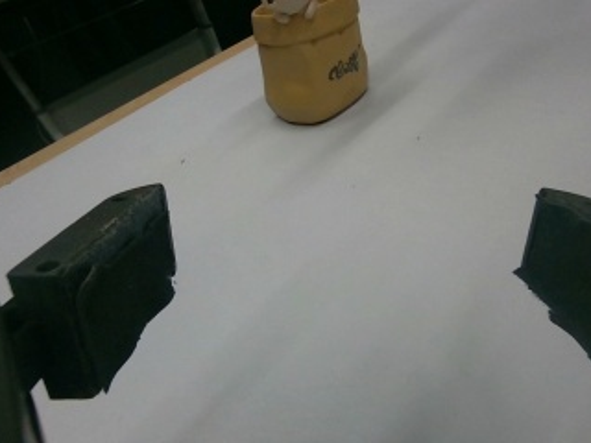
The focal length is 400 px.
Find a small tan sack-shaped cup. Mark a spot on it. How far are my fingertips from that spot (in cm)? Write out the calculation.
Where the fingertips would meet: at (355, 244), depth ≈ 11.2 cm
Small tan sack-shaped cup: at (309, 41), depth ≈ 26.5 cm
Forward = object depth - fingertip depth = 26.5 - 11.2 = 15.3 cm
Right of the fingertips ≈ -1.6 cm
Down from the fingertips ≈ -12.6 cm
Total distance = √(forward² + right² + down²) = √(15.3² + (-1.6)² + (-12.6)²) = 19.9 cm
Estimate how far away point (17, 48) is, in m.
1.327
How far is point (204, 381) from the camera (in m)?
0.163
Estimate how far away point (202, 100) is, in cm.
39.5
